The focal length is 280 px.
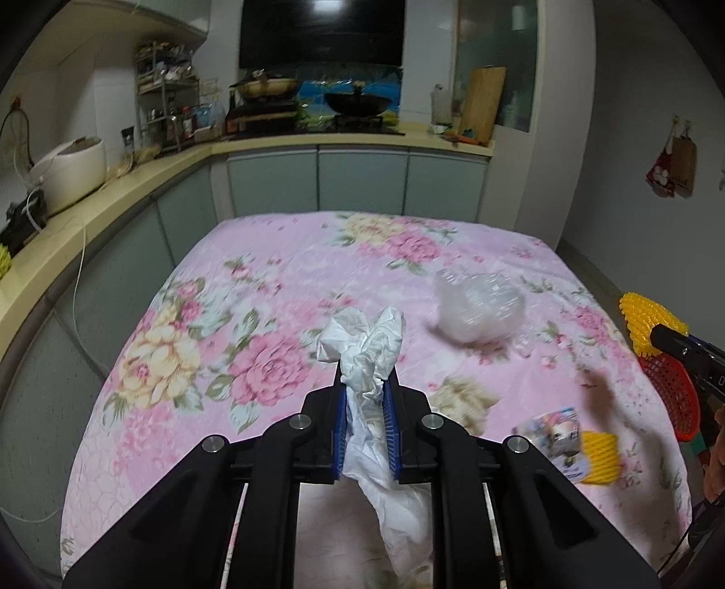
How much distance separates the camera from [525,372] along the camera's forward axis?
24.0 centimetres

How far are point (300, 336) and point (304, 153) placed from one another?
918 millimetres

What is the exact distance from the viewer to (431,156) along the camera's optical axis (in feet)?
3.326

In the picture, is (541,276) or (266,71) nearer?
(541,276)

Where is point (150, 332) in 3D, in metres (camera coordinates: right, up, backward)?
(-0.238, -0.036, -0.248)

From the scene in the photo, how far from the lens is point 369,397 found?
10.6cm

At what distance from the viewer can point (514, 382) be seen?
23.3cm

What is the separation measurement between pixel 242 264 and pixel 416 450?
33.9cm

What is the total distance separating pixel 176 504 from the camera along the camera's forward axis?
0.140 feet

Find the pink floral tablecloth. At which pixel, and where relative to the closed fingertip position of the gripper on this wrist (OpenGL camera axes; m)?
(271, 290), offset (-0.105, 0.047, -0.185)

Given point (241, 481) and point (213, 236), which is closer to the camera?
point (241, 481)

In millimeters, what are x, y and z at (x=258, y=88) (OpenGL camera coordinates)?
(-435, 895, -862)

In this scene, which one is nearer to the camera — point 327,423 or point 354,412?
point 327,423

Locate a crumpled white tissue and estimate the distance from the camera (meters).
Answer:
(362, 349), 0.112 meters

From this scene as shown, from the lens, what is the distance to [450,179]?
108.5 centimetres

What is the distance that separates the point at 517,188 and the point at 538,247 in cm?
60.9

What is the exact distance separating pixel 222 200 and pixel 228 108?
65.3cm

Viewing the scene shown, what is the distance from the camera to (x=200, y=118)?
1022 mm

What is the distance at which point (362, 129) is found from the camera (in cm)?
105.9
